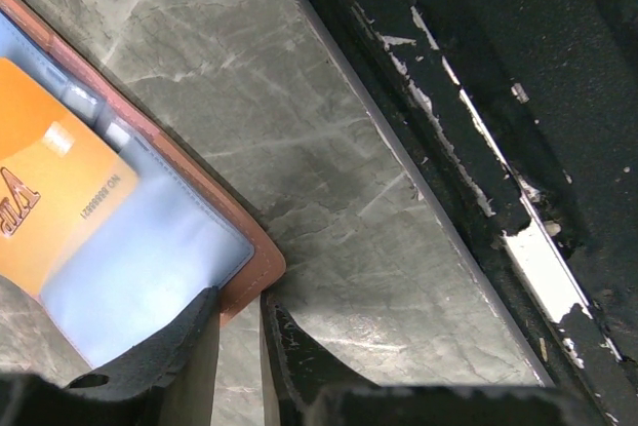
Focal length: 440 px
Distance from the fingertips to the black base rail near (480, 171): 8.2 centimetres.
